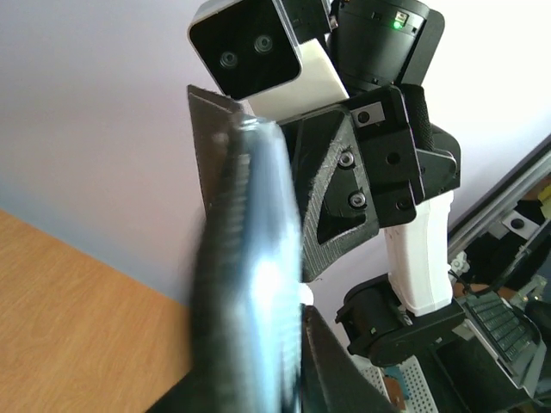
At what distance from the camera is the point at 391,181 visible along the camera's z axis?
0.176 m

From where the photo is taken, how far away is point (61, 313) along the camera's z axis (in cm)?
59.1

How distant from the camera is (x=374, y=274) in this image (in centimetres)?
79.6

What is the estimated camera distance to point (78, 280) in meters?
0.659

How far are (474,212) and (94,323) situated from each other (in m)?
0.786

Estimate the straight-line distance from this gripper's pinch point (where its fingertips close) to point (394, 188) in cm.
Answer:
10.7

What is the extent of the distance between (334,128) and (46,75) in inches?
26.02

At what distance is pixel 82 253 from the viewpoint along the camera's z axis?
2.350 ft

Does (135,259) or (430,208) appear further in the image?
(135,259)

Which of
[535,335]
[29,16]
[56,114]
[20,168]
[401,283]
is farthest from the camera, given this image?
[535,335]

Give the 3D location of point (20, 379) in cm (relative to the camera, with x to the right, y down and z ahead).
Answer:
(-36.6, 25.5, 48.5)

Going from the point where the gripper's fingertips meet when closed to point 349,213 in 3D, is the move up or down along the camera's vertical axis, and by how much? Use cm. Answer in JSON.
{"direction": "up", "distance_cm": 2.9}

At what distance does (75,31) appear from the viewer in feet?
1.867

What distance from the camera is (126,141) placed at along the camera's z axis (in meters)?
0.654

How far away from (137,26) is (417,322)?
0.616 meters

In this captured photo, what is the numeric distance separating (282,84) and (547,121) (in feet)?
2.298

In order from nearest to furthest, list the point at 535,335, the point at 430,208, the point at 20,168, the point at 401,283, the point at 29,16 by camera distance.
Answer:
the point at 430,208 < the point at 401,283 < the point at 29,16 < the point at 20,168 < the point at 535,335

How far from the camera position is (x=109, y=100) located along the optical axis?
24.38 inches

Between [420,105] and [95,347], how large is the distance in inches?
24.61

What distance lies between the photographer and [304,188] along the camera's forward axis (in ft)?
0.418

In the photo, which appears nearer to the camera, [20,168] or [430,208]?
[430,208]

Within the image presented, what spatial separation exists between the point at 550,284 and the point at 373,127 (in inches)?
143.93

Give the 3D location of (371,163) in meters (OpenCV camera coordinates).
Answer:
(0.051, -0.021, 0.176)

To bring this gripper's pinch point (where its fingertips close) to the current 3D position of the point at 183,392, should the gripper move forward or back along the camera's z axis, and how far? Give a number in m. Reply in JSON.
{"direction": "back", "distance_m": 0.043}

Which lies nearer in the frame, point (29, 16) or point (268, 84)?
point (268, 84)

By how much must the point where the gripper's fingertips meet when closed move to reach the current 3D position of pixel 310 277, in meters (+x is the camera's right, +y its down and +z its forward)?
(0.012, -0.009, 0.020)

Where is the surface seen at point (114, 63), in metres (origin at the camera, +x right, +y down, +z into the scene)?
(-0.281, -0.249, 0.591)
